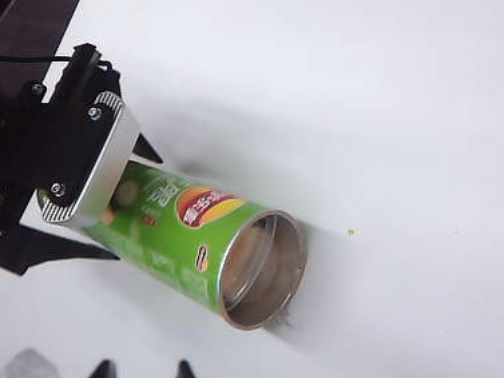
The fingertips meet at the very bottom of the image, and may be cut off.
Question: Determine the axial distance between the fingertips and the can @ <231, 253>. Tell me briefly.
Answer: 18.3 cm more.

Question: Left or right: where is the can @ <231, 253> relative to the jaws? Tell me briefly.
Answer: Right for the can @ <231, 253>.

